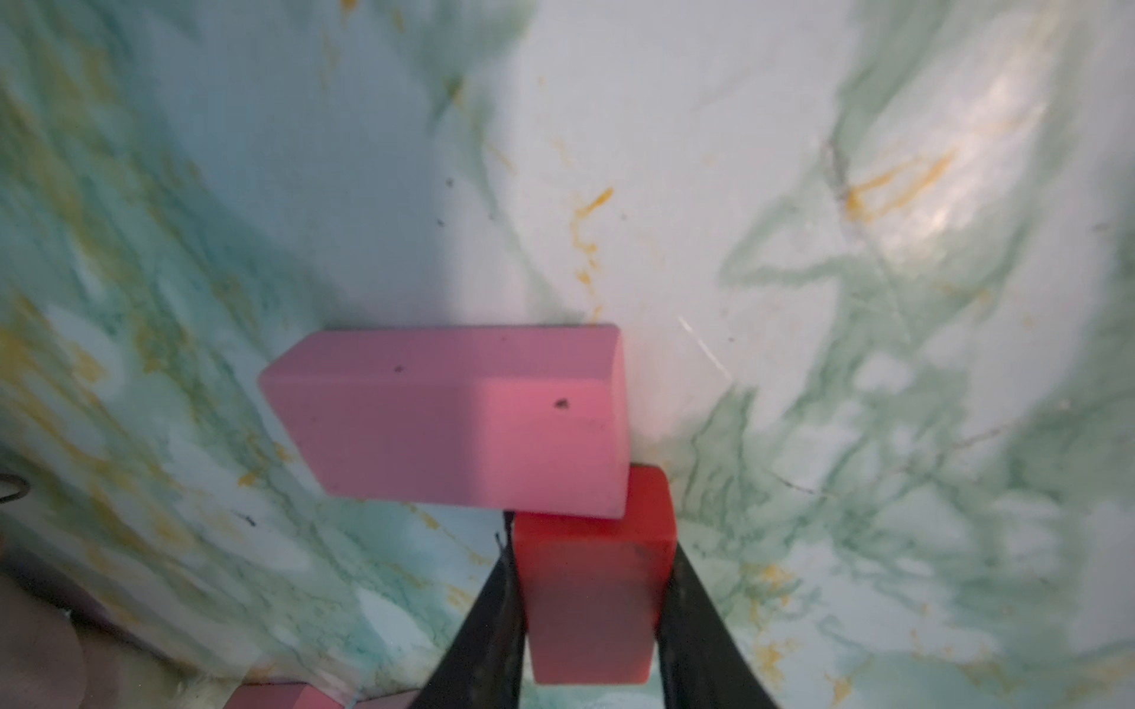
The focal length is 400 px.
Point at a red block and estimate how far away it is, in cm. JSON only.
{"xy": [593, 567], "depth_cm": 7.4}
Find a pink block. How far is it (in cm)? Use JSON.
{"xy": [479, 417], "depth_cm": 6.1}
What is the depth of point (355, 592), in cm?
13.4
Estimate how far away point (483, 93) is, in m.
0.053
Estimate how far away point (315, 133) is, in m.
0.060
